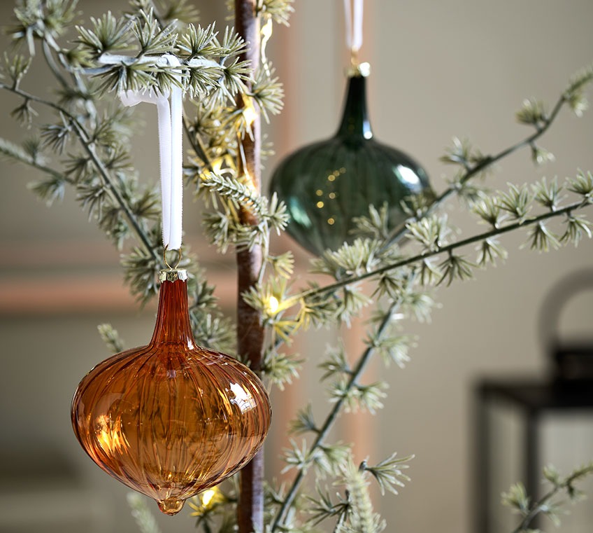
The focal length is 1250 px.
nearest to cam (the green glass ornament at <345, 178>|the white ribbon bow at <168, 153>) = the white ribbon bow
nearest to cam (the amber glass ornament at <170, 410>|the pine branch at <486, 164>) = the amber glass ornament
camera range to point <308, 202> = 0.624 meters
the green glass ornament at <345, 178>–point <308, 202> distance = 0.023 meters
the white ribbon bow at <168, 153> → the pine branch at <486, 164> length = 0.206 meters
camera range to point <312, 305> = 0.558 meters
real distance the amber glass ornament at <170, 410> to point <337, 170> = 0.191 meters
